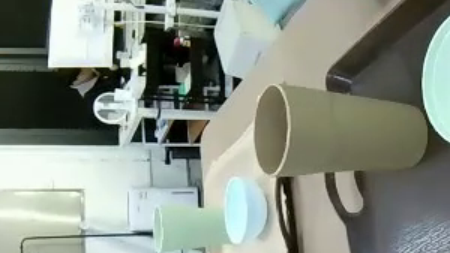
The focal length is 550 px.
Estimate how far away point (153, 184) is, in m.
4.109
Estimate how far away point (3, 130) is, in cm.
374.6
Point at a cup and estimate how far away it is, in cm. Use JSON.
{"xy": [308, 130], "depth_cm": 48.0}
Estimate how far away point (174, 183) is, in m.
4.142
